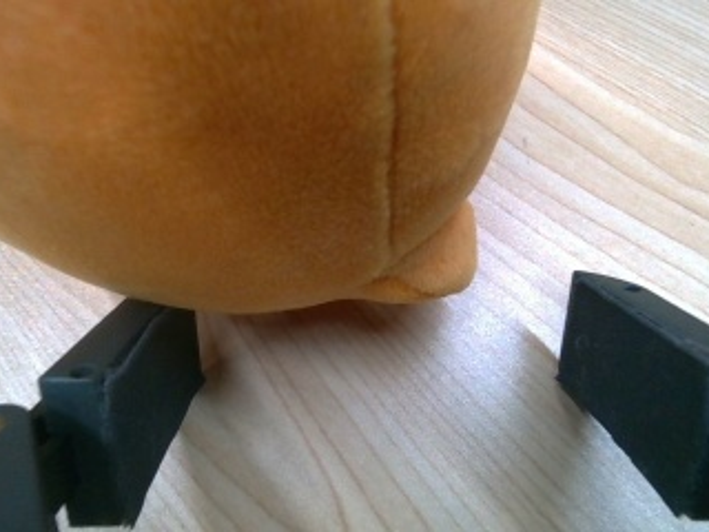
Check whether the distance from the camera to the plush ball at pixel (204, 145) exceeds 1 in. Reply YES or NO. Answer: YES
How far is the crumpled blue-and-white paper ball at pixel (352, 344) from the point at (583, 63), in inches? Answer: not in the image
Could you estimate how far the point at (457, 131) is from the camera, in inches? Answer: 2.1 in
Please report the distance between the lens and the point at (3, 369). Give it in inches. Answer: 3.9 in
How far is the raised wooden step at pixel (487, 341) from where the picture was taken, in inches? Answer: not in frame
